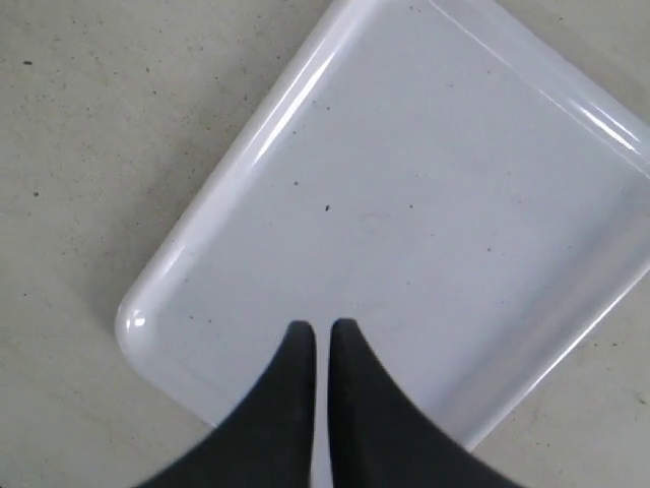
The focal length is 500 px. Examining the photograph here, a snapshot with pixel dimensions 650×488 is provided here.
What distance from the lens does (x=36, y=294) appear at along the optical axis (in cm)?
29.0

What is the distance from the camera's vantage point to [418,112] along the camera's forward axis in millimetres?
248

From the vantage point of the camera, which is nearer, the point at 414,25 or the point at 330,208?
the point at 414,25

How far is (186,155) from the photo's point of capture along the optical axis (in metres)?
0.265

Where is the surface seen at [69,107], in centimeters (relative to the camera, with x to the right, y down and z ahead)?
(-13.4, -6.1, 26.6)

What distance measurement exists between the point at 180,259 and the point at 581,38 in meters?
0.227

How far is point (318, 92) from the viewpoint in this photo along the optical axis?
25.0 cm

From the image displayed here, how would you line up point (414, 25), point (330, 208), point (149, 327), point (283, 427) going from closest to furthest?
1. point (283, 427)
2. point (414, 25)
3. point (330, 208)
4. point (149, 327)

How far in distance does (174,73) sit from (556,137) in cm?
19.2

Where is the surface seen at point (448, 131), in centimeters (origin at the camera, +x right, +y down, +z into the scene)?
(6.2, -4.5, 24.8)

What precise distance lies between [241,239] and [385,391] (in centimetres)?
19.4

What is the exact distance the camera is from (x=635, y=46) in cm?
23.3

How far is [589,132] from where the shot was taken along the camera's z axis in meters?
0.241

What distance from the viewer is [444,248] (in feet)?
0.851

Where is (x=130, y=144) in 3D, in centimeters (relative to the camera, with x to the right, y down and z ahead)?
(-10.2, -4.1, 26.7)

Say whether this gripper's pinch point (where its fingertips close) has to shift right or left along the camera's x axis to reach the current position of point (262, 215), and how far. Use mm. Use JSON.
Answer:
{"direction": "left", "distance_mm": 32}

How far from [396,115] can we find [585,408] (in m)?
0.184

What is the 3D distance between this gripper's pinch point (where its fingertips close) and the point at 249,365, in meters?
0.175

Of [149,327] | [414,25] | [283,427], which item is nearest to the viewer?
[283,427]

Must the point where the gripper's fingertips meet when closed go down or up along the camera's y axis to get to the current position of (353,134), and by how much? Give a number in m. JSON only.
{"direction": "up", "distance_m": 0.076}

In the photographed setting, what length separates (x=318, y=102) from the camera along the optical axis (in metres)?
0.251

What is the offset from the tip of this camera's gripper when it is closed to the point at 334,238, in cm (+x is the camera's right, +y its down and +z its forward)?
(0.6, -2.3, 14.4)

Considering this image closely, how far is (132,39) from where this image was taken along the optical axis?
0.256 metres

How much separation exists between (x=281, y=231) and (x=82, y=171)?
0.370ft

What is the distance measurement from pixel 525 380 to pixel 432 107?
14.9 cm

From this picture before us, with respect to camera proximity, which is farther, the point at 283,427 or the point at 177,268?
the point at 177,268
